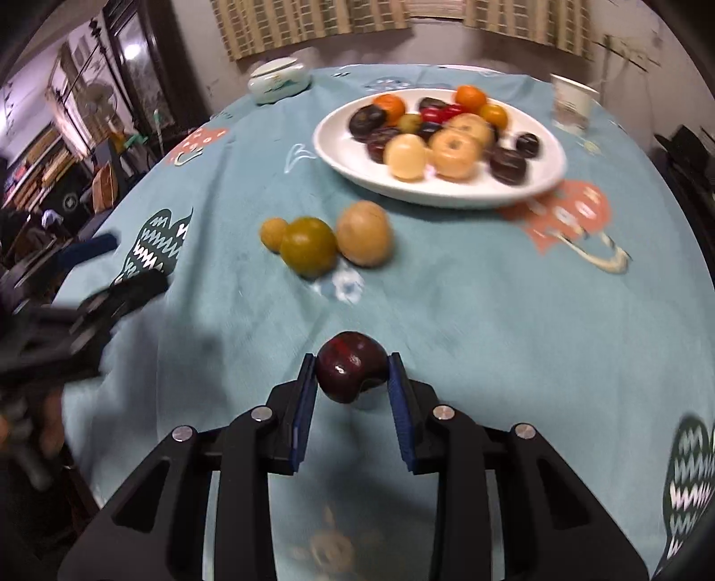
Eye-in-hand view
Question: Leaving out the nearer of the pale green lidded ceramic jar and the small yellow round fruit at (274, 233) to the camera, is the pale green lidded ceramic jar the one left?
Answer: Yes.

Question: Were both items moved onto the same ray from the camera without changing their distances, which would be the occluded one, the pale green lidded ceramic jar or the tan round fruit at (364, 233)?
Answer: The pale green lidded ceramic jar.

